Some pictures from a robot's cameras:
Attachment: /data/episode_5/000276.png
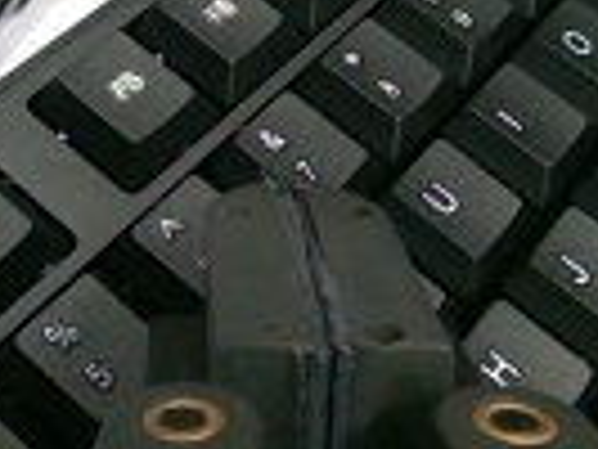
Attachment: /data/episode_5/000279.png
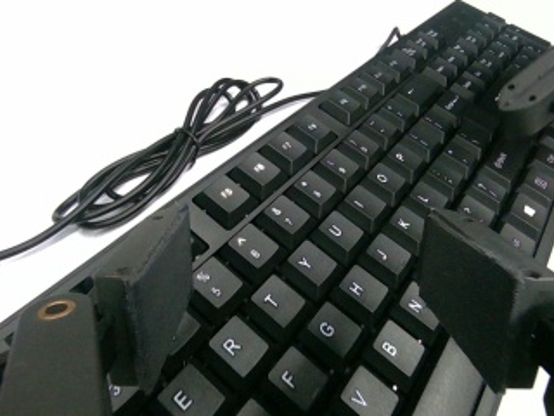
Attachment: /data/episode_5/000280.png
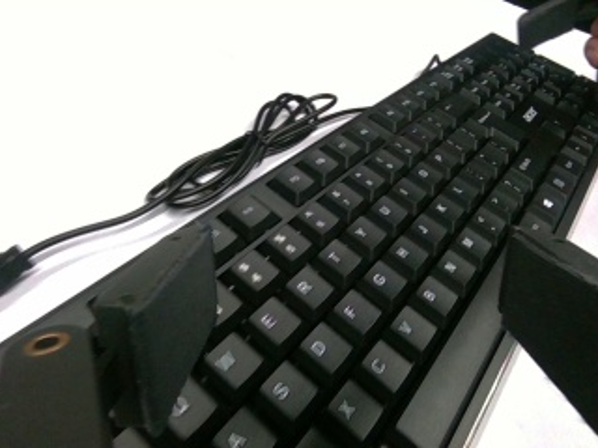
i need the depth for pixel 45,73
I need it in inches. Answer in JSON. {"result_in": 9.8}
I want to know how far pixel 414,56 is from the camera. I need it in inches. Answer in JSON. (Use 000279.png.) {"result_in": 9.1}
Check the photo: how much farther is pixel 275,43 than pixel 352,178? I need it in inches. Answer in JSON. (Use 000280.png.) {"result_in": 4.7}
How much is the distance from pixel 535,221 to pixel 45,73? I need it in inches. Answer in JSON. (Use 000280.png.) {"result_in": 11.3}
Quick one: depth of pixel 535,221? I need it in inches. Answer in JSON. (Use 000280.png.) {"result_in": 7.7}
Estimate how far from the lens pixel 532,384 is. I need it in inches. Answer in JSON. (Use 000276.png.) {"result_in": 4.7}
